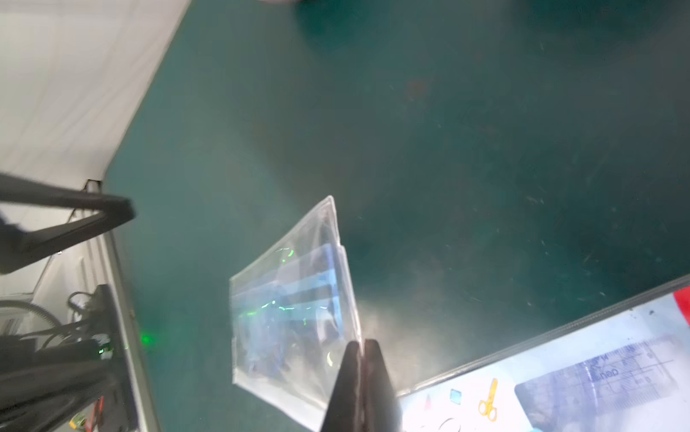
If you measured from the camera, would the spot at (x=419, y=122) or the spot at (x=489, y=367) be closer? spot at (x=489, y=367)
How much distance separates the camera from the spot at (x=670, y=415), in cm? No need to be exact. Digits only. 12
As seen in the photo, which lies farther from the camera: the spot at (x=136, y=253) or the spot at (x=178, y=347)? spot at (x=136, y=253)
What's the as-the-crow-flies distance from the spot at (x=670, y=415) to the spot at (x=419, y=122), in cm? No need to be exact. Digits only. 19
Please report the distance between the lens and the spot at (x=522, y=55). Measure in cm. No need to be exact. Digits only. 17
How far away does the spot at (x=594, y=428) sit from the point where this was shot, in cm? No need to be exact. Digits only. 14
